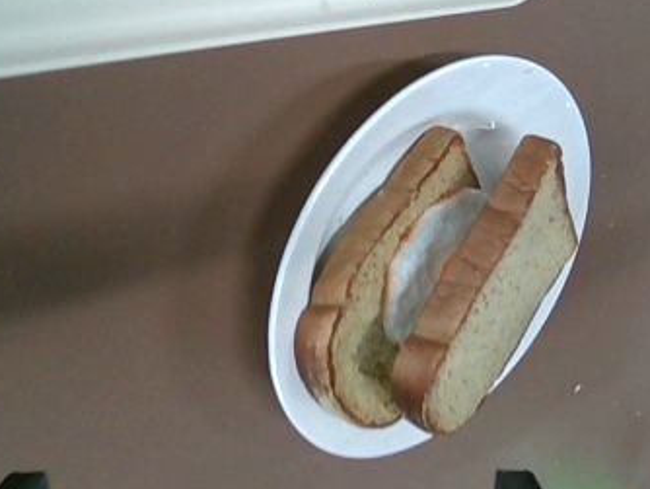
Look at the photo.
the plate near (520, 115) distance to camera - 0.39 meters
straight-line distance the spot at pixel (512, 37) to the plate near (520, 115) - 0.04 meters
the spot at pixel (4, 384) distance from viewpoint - 0.30 meters
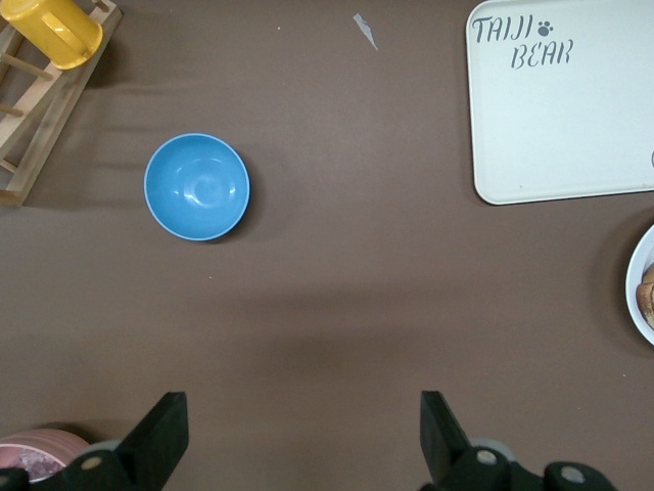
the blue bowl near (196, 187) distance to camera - 0.54 meters
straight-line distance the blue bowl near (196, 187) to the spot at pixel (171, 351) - 0.24 meters
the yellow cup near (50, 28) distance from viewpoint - 0.43 meters
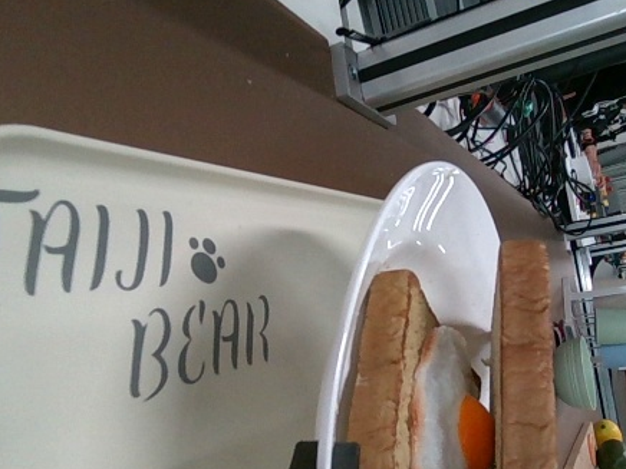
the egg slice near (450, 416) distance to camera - 0.19 meters
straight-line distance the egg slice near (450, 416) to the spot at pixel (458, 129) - 0.50 meters
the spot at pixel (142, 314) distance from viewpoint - 0.20 meters
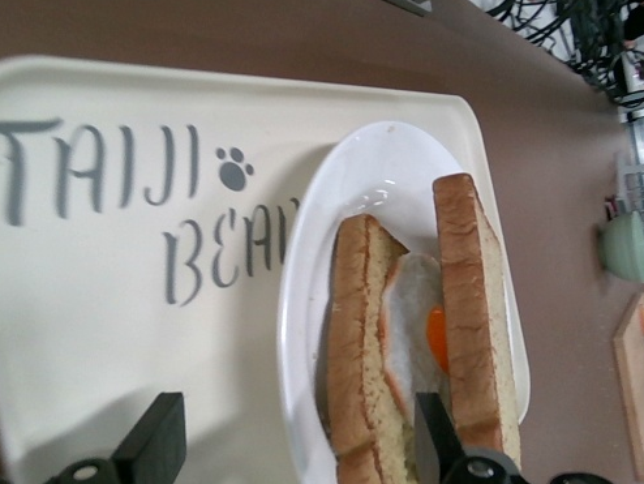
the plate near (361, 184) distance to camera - 0.26 meters
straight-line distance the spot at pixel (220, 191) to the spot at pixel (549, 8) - 0.76 meters
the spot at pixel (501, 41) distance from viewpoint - 0.55 meters
